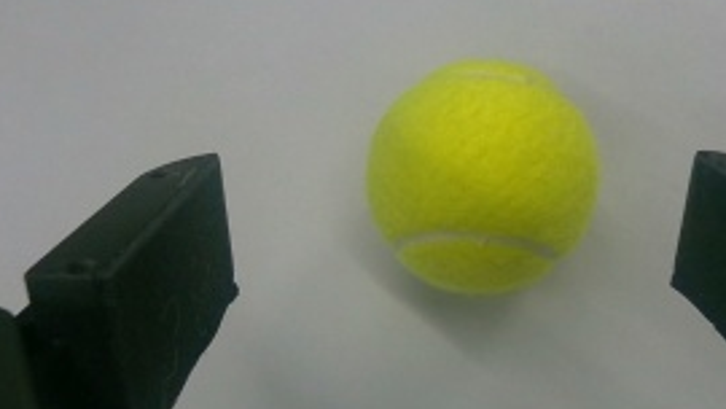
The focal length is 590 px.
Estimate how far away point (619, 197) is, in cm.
19.8
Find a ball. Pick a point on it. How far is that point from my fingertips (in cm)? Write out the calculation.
Where the fingertips would meet: at (459, 232), depth ≈ 11.2 cm
Ball: at (485, 173), depth ≈ 14.1 cm
Forward = object depth - fingertip depth = 14.1 - 11.2 = 2.9 cm
Right of the fingertips ≈ 0.9 cm
Down from the fingertips ≈ -1.3 cm
Straight-line distance = √(forward² + right² + down²) = √(2.9² + 0.9² + (-1.3)²) = 3.3 cm
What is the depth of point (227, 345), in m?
0.199
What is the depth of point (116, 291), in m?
0.067
